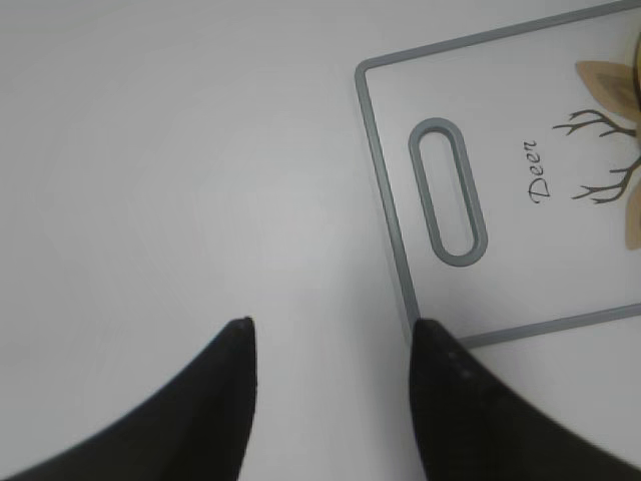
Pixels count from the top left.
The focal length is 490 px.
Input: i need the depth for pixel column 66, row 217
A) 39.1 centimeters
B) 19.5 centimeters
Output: A
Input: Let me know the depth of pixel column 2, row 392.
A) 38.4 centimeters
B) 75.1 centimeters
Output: A
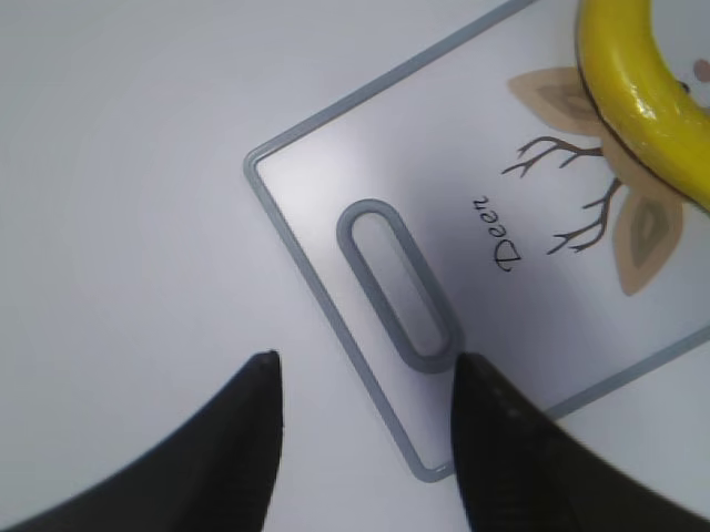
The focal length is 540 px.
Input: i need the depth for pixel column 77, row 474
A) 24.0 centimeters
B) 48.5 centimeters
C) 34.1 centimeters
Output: C
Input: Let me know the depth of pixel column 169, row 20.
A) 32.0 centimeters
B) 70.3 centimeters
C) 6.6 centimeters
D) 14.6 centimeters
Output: A
